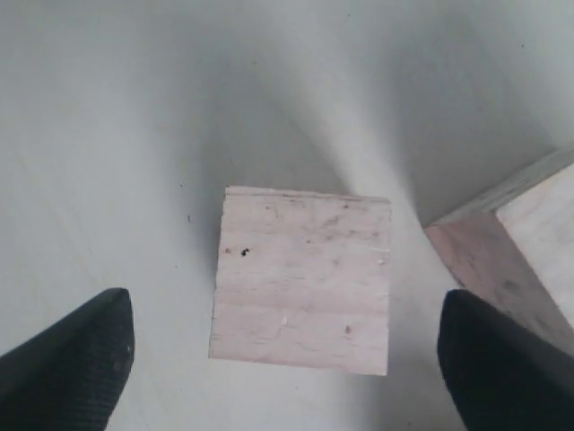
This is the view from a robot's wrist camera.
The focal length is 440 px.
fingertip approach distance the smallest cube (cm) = 3
